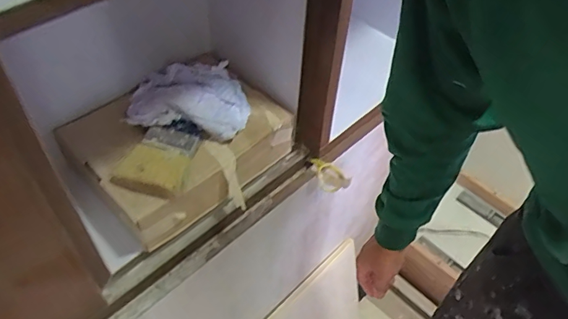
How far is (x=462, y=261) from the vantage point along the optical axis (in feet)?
4.241

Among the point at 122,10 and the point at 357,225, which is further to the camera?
the point at 357,225

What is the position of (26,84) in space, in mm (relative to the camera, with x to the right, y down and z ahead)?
(-272, -79, 479)

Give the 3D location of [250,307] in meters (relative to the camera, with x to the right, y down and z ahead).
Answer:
(-0.063, 0.284, 0.870)

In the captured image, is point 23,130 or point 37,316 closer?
point 23,130

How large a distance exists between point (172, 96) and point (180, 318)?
1.032 feet

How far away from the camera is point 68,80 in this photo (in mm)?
535

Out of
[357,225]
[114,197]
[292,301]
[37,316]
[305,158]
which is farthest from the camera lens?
[357,225]

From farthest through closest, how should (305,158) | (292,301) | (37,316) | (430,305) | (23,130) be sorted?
(430,305) → (292,301) → (305,158) → (37,316) → (23,130)

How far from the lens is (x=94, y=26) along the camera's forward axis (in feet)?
1.571

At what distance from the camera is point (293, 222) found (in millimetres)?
765

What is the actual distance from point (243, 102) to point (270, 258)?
0.287m

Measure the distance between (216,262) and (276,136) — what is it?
0.195m

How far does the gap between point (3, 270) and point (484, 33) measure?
0.434 m

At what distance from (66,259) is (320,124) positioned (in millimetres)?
376

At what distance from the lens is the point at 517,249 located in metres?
0.560

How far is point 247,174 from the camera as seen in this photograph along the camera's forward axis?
25.43 inches

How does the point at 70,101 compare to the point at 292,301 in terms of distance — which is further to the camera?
the point at 292,301

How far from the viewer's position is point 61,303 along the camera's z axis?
0.480m

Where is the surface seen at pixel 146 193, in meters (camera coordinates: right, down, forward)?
(-0.163, 0.040, 0.540)

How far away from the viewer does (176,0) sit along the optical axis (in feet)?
1.913

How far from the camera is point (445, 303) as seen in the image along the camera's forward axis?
2.471ft

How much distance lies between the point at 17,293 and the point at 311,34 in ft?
1.370
